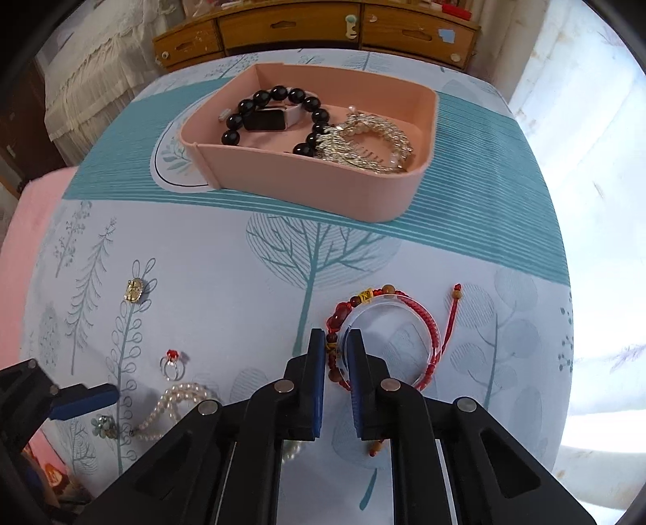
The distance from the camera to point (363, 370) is 9cm.
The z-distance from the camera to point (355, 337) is 11cm.
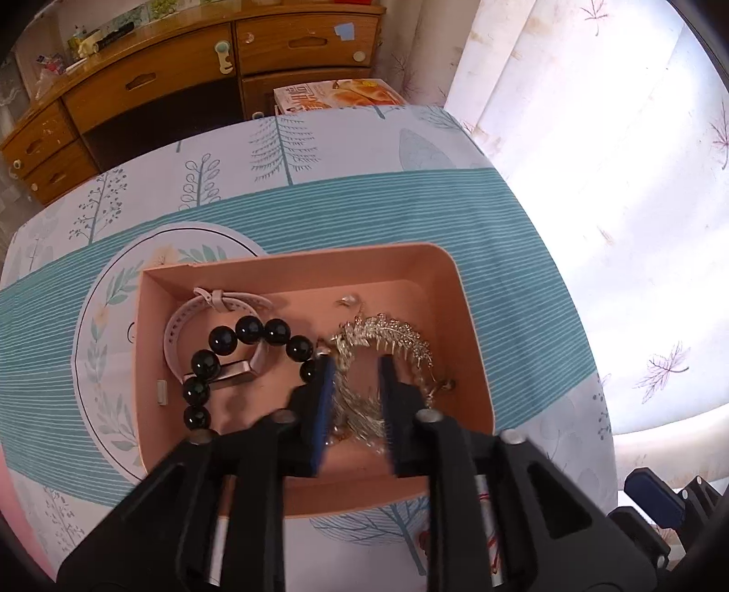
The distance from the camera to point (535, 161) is 28cm.
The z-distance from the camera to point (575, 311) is 20cm.
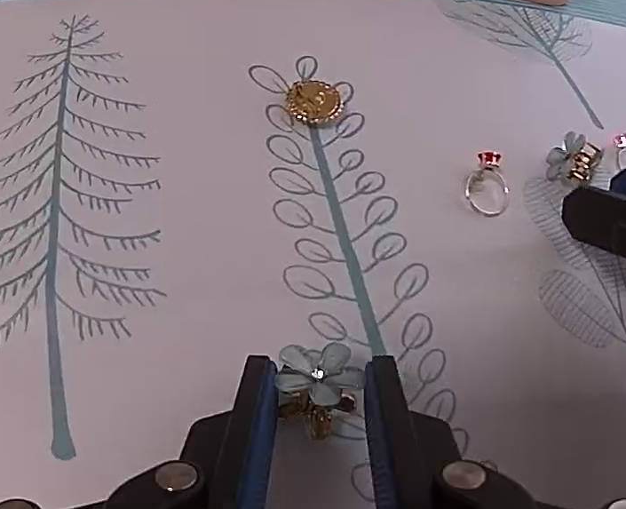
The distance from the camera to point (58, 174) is 15cm.
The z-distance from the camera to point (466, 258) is 16cm.
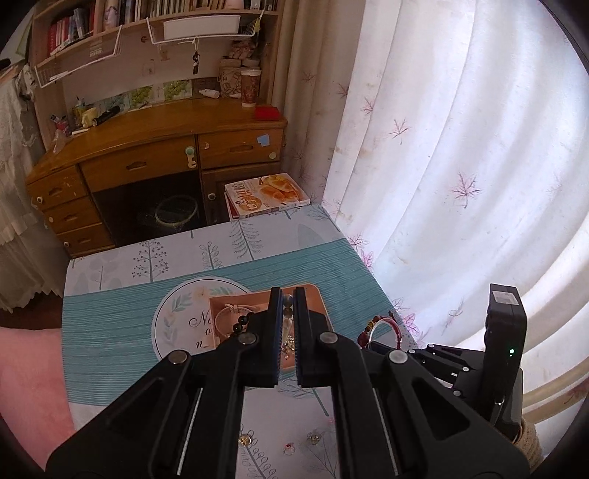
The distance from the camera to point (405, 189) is 43cm.
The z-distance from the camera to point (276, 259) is 44cm.
